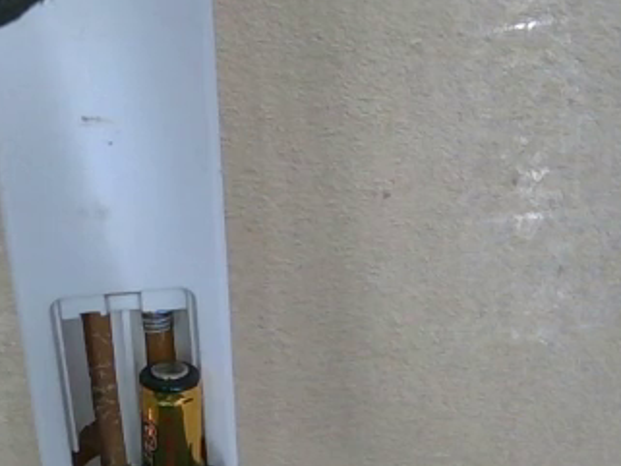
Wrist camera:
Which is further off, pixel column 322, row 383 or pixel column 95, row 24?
pixel column 322, row 383
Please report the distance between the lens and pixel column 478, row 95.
6.1 inches
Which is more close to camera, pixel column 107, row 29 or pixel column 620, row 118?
pixel column 107, row 29
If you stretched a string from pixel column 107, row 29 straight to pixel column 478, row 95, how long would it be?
2.7 inches
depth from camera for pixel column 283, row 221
6.2 inches
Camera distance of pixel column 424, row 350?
6.7 inches
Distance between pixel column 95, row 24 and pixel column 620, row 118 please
3.7 inches
